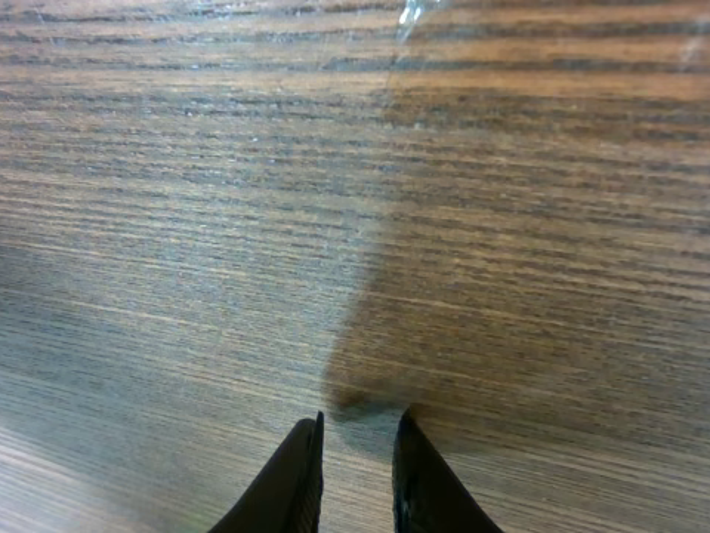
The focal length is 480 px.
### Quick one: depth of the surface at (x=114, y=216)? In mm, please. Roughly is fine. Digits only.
85

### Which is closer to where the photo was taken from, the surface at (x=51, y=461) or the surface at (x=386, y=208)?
surface at (x=386, y=208)

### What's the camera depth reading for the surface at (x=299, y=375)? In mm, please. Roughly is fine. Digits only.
95

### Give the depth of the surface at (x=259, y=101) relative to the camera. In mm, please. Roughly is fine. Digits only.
63

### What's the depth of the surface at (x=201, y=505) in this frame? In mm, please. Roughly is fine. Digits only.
149

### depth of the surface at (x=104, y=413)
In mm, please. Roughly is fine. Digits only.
132

